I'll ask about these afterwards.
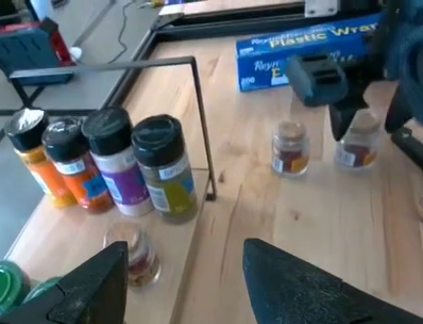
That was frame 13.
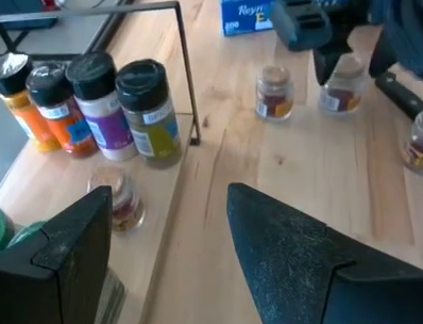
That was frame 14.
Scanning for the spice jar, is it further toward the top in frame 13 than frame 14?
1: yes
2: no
2
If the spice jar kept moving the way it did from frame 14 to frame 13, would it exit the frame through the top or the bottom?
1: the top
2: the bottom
2
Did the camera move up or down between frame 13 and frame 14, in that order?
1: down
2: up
1
